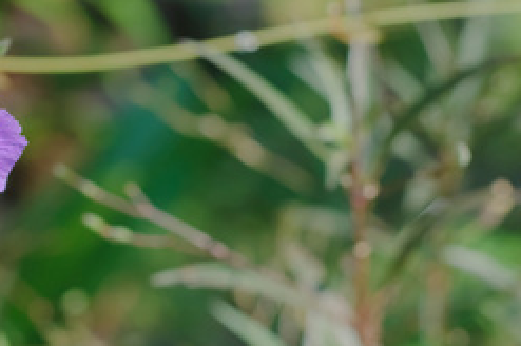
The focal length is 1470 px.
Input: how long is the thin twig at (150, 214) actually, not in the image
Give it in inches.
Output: 2.1 inches
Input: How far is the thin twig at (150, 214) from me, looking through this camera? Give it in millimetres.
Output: 366 millimetres
